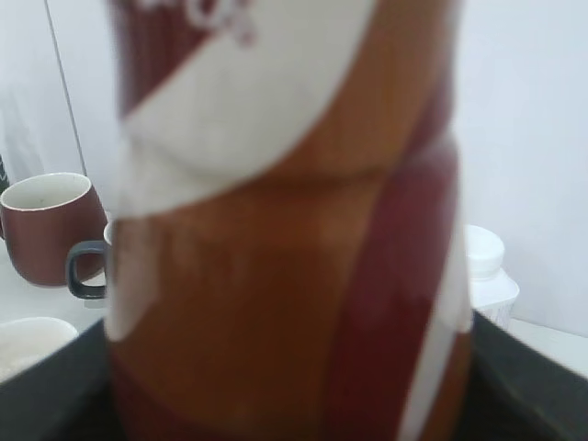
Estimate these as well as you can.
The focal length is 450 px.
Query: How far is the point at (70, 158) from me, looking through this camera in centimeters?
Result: About 61.3 centimeters
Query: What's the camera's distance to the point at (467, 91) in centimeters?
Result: About 37.7 centimeters
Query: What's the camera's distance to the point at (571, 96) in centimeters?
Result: About 34.1 centimeters
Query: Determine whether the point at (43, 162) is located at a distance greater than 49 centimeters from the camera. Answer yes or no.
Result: Yes
